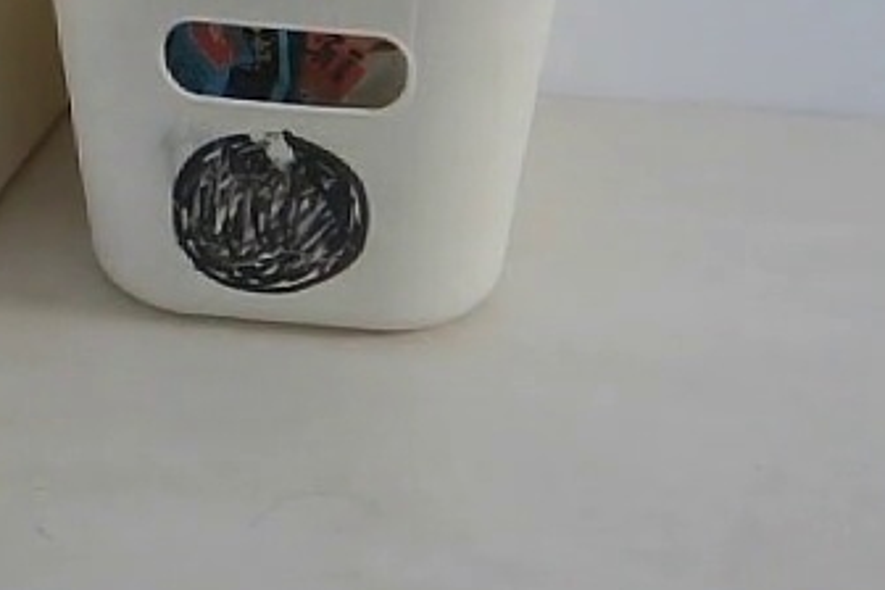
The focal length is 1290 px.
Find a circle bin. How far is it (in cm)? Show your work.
Pixel: (412, 180)
Edge pixels: (64, 57), (543, 57)
Apparent span = 543 - 64 = 479 px
Real span: about 15.7 cm
Distance = focal length * real span / apparent span = 1290 * 15.7 / 479 = 42.3 cm
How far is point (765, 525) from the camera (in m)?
0.405
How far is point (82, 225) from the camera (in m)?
0.529
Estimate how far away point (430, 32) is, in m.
0.395
